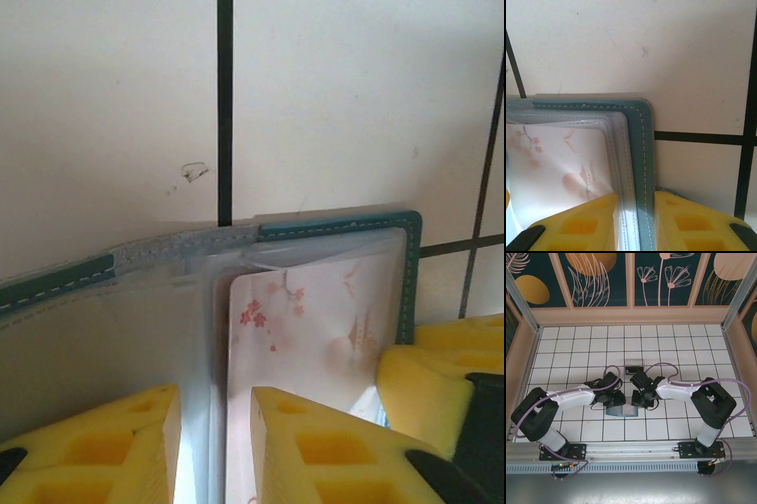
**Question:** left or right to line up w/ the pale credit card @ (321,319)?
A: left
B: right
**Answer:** B: right

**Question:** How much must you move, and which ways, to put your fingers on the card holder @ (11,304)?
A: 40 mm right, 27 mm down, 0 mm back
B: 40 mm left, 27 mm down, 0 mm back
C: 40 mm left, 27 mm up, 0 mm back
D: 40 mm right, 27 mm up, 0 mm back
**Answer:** C: 40 mm left, 27 mm up, 0 mm back

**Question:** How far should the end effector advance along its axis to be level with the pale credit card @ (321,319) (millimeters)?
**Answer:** 26 mm

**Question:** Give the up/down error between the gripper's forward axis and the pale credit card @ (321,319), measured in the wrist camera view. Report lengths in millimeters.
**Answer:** 6 mm up

